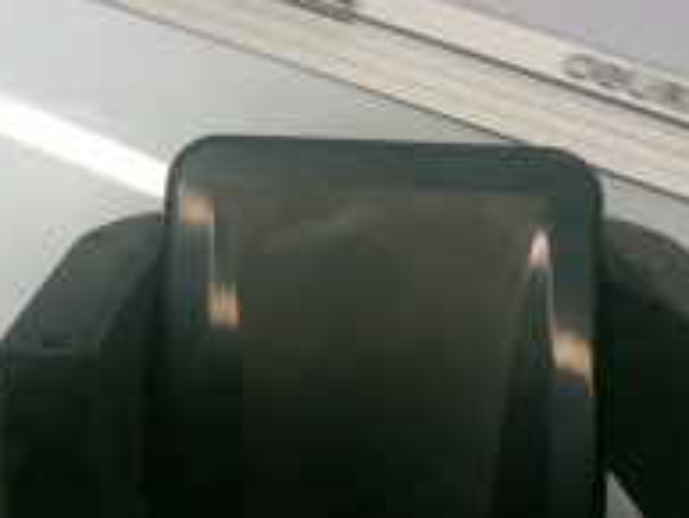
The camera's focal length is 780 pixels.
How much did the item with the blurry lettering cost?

Can't tell from the photo.

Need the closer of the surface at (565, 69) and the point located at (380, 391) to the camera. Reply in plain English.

The point located at (380, 391), by the look of it.

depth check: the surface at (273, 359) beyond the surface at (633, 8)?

no

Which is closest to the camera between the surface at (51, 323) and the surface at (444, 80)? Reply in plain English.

Pretty sure it's the surface at (51, 323).

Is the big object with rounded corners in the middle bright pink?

No, it's dark, nearly black.

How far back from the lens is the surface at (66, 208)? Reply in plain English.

Its depth is about 11.7 cm.

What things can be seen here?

A dark, glossy object with rounded corners, black parts on either side of it, a pale surface with a bright white streak, and a light-coloured item with blurry lettering on its edge.

